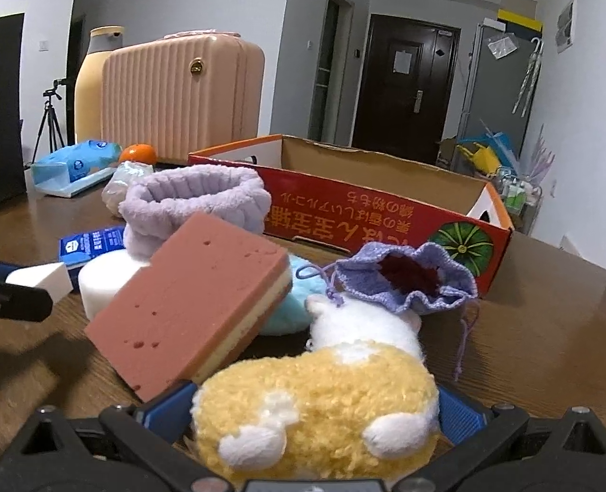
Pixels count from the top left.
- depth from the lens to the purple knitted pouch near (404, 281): 17.5 centimeters.
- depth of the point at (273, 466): 9.3 centimeters.
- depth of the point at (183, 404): 10.6 centimeters.
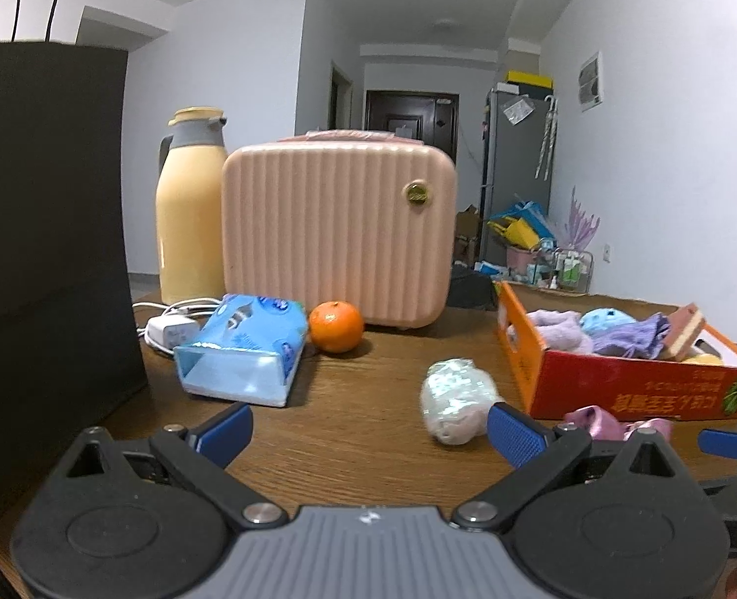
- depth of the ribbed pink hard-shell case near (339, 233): 44.1 centimeters.
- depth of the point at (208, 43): 231.5 centimeters.
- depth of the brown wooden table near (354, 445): 27.1 centimeters.
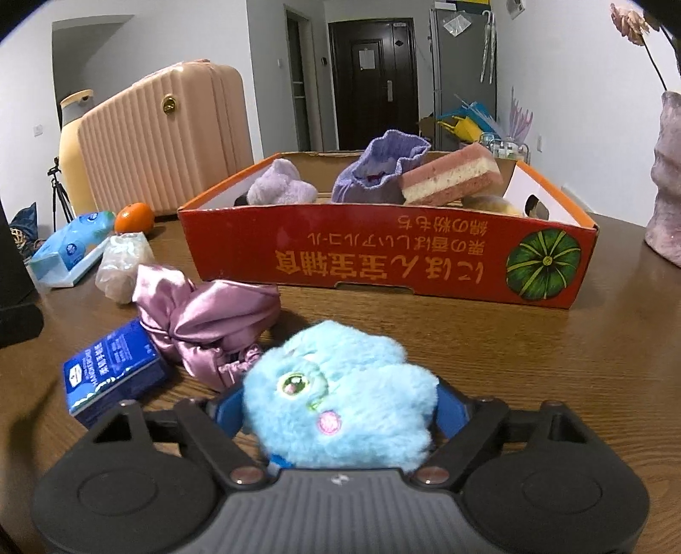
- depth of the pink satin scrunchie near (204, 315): 16.1 centimeters.
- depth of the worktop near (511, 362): 17.3 centimeters.
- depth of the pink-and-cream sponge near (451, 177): 20.5 centimeters.
